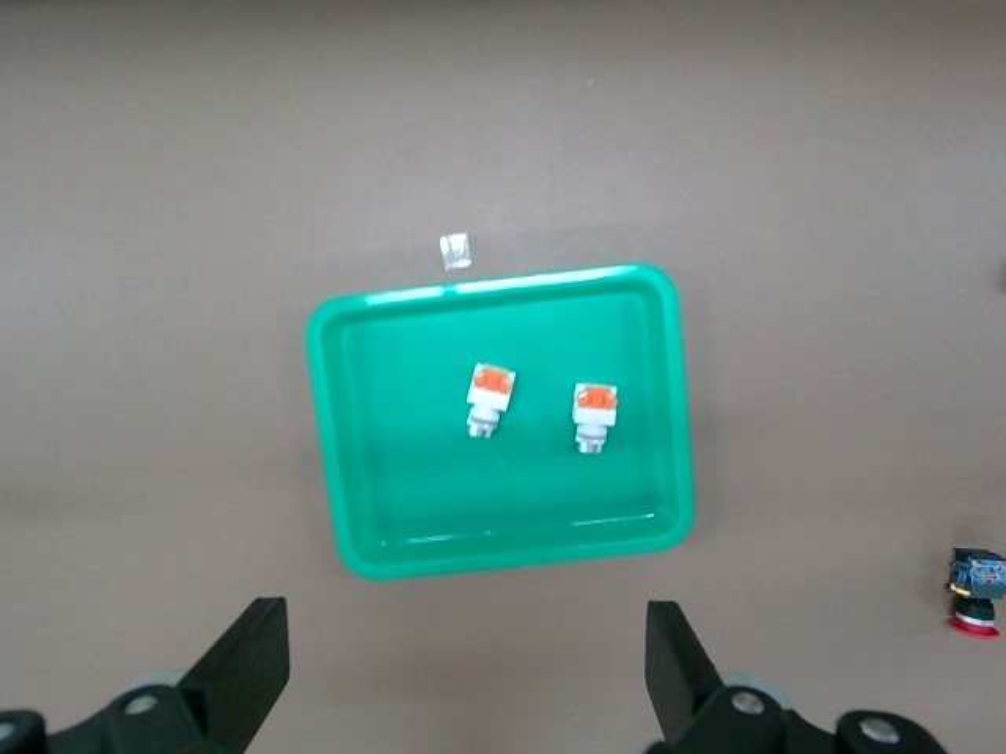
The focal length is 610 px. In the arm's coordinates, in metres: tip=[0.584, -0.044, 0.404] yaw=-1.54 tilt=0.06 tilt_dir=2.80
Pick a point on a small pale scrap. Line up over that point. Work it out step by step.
Small pale scrap: at (458, 252)
Where the gripper would land: (506, 388)
Gap right in the picture ≈ -0.044 m
Gap up in the picture ≈ 0.126 m
Picture right, in the arm's axes = (cos(yaw), sin(yaw)) = (cos(-1.54), sin(-1.54)) = (0.031, -1.000)
Picture up, in the arm's axes = (-sin(yaw), cos(yaw)) = (1.000, 0.031)
Move = gap right × picture right + gap up × picture up = -0.044 × (0.031, -1.000) + 0.126 × (1.000, 0.031) = (0.125, 0.048) m
Target = tip + move = (0.584, -0.044) + (0.125, 0.048) = (0.709, 0.004) m
Length of the move = √(0.125² + 0.048²) = 0.134 m
Lined up to begin with (within 0.02 m)? 0.134 ≥ 0.02, so no
